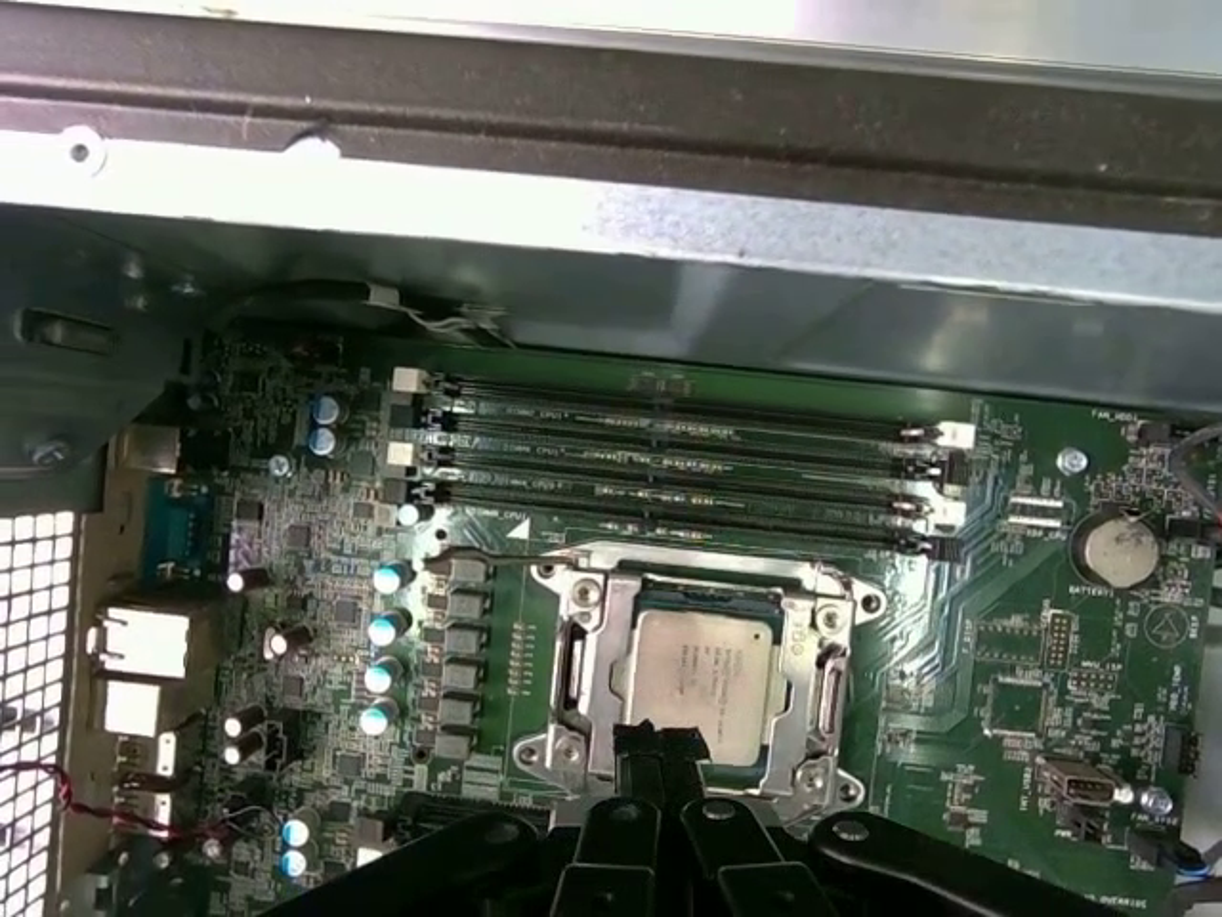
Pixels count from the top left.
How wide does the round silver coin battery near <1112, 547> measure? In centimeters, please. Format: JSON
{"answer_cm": 2.1}
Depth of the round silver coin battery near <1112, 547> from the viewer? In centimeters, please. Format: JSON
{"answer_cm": 20.8}
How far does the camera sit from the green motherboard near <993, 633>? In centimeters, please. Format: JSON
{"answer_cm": 21.6}
